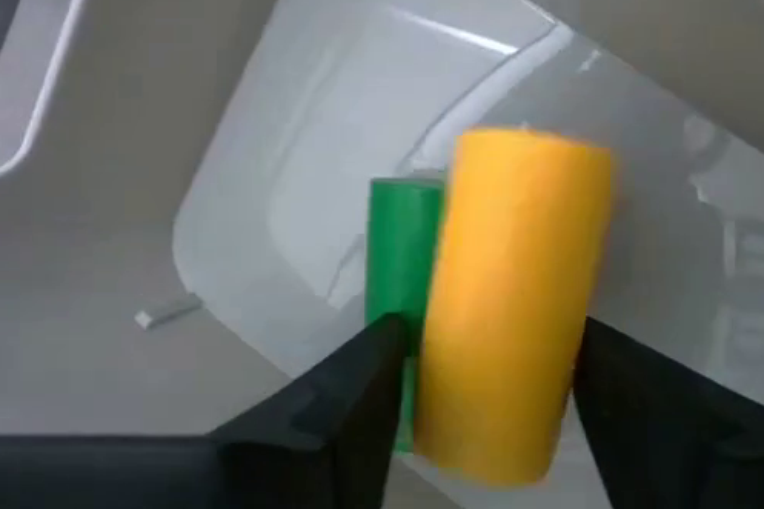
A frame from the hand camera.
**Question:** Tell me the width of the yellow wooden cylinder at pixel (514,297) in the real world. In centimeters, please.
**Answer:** 2.9 cm.

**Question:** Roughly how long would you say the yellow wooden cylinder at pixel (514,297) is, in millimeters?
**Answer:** 61 mm.

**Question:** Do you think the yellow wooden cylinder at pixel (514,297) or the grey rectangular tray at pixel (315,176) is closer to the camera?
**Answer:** The yellow wooden cylinder.

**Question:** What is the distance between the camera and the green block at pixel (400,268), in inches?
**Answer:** 4.2 in.

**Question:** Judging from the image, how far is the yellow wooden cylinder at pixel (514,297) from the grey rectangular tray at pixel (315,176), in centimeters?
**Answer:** 7.2 cm.

